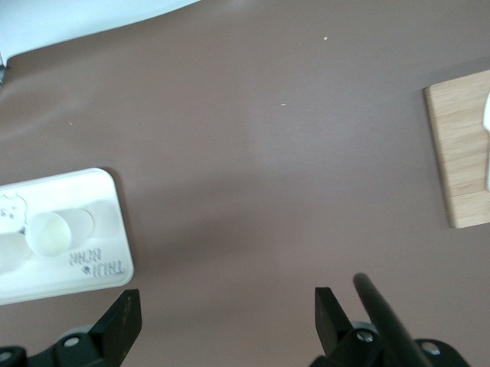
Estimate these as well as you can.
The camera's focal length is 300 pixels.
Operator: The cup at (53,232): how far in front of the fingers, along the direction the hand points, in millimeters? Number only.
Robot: 307
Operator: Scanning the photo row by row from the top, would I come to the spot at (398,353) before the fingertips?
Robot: No
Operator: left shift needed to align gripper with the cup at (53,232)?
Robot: Yes
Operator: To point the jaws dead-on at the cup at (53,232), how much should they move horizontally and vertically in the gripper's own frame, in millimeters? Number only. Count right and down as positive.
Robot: [-296, 53]
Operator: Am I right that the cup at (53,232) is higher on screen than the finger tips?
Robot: Yes
